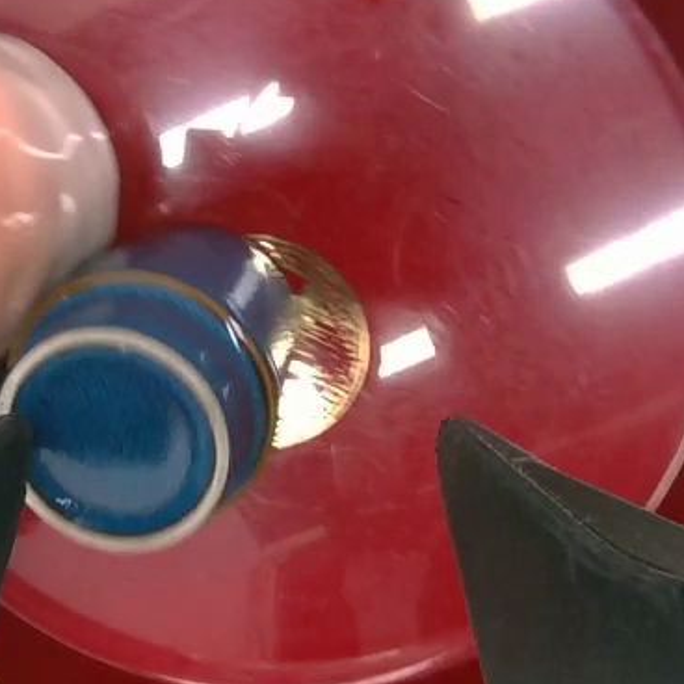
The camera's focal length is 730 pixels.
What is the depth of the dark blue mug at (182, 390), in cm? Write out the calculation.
Real size ≈ 5.5 cm
Opposite edges: (12, 369), (276, 403)
Apparent size = √((276 - 12)² + (403 - 369)²) = 266 px
Depth = focal length × real size / apparent size = 730 × 5.5 / 266 = 15.1 cm
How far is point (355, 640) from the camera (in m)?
0.262
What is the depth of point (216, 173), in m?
0.211
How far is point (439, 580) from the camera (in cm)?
25.1
